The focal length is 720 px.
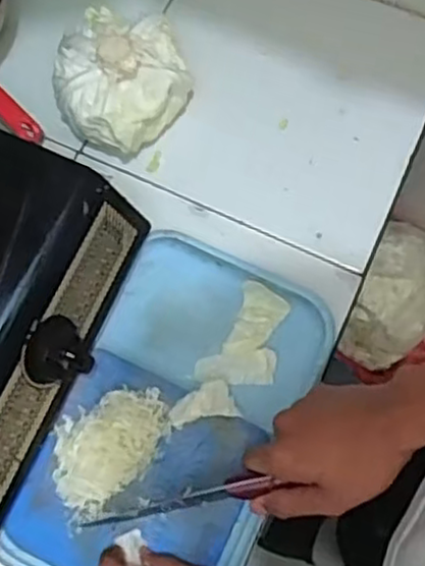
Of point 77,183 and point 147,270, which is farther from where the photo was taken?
point 147,270

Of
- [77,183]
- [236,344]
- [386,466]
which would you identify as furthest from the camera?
[236,344]

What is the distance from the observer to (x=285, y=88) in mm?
738

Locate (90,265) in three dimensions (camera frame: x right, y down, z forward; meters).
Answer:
(-0.101, -0.015, 0.600)

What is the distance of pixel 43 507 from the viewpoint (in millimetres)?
595

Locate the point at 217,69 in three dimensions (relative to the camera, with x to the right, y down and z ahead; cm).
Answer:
(0.5, -22.6, 75.0)

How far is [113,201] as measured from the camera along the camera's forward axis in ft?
1.976

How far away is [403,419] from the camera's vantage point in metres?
0.485

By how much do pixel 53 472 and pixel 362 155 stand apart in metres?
0.417

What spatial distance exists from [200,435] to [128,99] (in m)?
0.309

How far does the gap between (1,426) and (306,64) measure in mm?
469

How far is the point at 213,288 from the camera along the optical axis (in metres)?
0.666

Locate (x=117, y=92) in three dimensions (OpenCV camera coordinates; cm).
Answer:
(-8.9, -17.9, 66.6)

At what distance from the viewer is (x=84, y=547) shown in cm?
59.1

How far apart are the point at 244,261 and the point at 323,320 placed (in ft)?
0.301

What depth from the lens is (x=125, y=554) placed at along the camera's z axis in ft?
1.887

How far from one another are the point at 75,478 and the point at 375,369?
65.1 cm

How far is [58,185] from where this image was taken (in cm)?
58.3

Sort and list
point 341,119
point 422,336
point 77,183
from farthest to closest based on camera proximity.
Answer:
point 422,336, point 341,119, point 77,183

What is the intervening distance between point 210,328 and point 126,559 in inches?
7.87

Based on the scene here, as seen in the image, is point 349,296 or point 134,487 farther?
point 349,296

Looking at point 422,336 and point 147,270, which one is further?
point 422,336

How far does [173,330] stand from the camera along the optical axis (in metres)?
0.660
